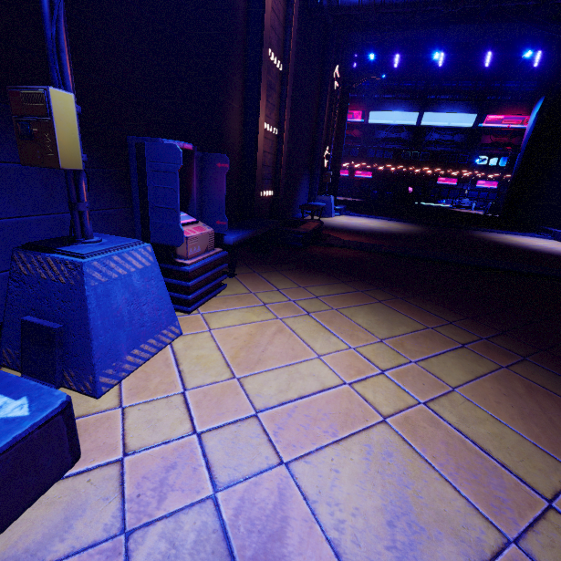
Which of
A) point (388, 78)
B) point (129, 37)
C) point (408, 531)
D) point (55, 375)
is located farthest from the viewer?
point (388, 78)

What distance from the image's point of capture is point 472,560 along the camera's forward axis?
57.0 inches

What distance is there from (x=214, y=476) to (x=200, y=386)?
0.81 m

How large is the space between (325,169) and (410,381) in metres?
15.9

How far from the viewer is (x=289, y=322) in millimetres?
3636

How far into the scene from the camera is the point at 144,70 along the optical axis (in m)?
3.97

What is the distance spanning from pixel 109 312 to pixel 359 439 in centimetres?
211

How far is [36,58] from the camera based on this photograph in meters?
2.77

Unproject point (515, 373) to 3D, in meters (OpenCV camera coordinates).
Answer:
(2.41, 0.95, 2.99)

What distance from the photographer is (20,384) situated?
171 cm

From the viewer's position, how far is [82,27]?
122 inches

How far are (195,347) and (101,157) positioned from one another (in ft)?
8.71

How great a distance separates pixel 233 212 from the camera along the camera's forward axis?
7.36 m

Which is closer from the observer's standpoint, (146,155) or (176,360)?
(176,360)

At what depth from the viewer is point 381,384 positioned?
8.71 ft

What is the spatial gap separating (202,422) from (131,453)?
459 mm

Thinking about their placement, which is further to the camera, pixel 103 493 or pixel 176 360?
pixel 176 360

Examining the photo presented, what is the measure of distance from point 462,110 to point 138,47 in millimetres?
31809

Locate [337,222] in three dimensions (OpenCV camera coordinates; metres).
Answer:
(2.57, -2.62, 12.98)

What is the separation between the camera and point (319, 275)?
554cm

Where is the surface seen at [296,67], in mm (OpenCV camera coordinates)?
(574, -7407, 10003)

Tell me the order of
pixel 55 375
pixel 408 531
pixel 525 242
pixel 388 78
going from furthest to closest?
pixel 388 78 > pixel 525 242 > pixel 55 375 > pixel 408 531

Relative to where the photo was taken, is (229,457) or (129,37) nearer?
(229,457)
